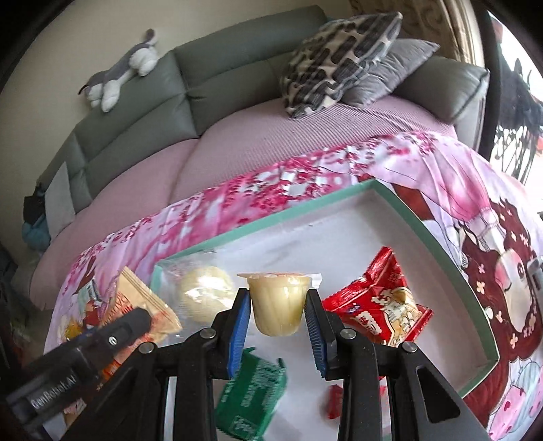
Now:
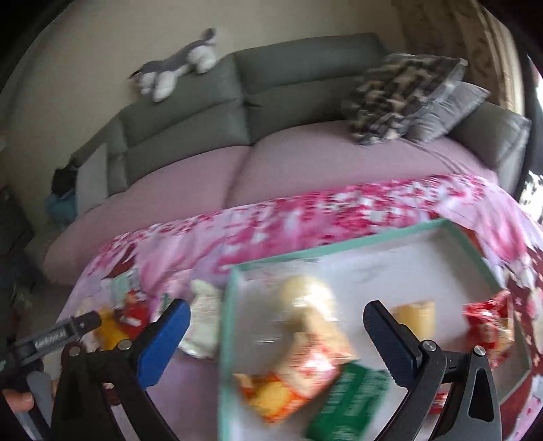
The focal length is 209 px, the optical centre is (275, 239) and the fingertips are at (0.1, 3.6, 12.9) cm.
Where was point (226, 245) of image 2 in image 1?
[159, 244]
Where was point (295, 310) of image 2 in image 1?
[189, 303]
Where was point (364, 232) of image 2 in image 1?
[281, 208]
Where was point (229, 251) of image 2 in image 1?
[161, 249]
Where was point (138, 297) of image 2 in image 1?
[96, 305]
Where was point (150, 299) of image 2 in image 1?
[102, 305]
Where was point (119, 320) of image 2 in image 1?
[84, 328]
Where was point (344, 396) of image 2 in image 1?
[237, 386]
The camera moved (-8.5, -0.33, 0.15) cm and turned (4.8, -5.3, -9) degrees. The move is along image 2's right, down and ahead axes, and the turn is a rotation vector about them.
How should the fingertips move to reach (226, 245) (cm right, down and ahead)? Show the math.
Match in image 1: (159, 244)
Lens distortion: too large to triangulate
Depth by eye ≈ 32.3 cm
Right of the camera = (x - centre x) · depth / focal length = (226 - 275) · 32.3 / 209 = -7.6 cm
Down from the camera = (y - centre y) · depth / focal length = (245 - 239) · 32.3 / 209 = 0.9 cm
Offset = (right, down, depth) - fingertips = (-7.6, 0.9, 32.3) - (0.1, 3.6, 12.9) = (-7.7, -2.7, 19.4) cm
Is that point where the fingertips would close? no
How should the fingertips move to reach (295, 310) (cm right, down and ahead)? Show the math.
Match in image 1: (189, 303)
Lens distortion: too large to triangulate
Depth by eye ≈ 16.8 cm
Right of the camera ≈ 1.7 cm
Down from the camera ≈ 5.9 cm
Offset = (right, down, depth) - fingertips = (1.7, 5.9, 16.8) - (0.1, 3.6, 12.9) = (1.6, 2.3, 3.9) cm
Is that point where the fingertips would close? no
